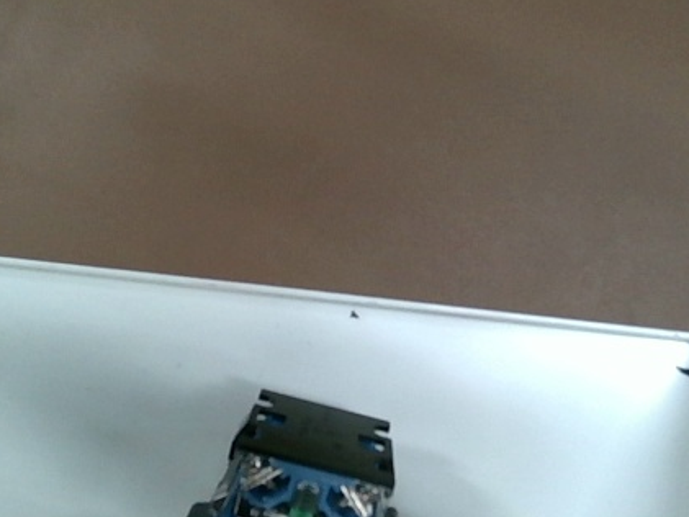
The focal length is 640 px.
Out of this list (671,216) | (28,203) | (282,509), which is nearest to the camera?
(282,509)

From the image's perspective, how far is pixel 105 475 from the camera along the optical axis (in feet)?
0.593

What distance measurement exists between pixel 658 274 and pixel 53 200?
1.248ft

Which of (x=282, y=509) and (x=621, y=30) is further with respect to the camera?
(x=621, y=30)

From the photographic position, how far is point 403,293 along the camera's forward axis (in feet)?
1.265

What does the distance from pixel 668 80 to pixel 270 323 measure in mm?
330

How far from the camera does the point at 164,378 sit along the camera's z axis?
0.570ft

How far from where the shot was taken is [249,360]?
168mm

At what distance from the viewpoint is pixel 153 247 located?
0.404m

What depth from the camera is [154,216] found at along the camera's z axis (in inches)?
16.01

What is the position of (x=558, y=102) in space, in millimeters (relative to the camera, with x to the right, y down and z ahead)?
(129, -94, 390)

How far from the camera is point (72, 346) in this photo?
0.578ft

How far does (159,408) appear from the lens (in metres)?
0.175

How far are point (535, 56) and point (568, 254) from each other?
0.401 ft

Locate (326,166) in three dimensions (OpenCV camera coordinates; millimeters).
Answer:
(-11, -57, 400)

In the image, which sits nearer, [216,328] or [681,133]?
[216,328]

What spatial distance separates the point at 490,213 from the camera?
0.387 meters

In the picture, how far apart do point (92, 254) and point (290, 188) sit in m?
0.135

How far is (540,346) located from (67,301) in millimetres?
127

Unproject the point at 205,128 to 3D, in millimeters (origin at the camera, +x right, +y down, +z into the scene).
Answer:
(-89, -82, 410)

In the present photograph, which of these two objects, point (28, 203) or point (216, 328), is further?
point (28, 203)

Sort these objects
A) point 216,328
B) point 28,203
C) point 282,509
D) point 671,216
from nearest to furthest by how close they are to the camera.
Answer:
point 282,509 → point 216,328 → point 671,216 → point 28,203

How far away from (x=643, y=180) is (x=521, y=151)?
0.074 meters
